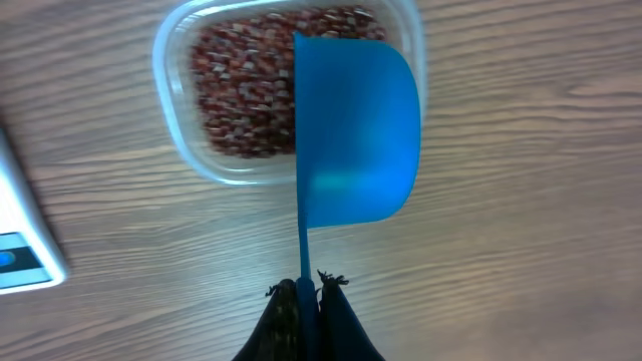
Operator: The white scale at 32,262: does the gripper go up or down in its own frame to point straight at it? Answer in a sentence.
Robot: The gripper should go down.
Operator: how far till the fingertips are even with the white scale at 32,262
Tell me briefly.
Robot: Something like 0.146 metres.
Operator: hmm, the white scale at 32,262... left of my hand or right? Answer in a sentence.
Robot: It's left for the white scale at 32,262.
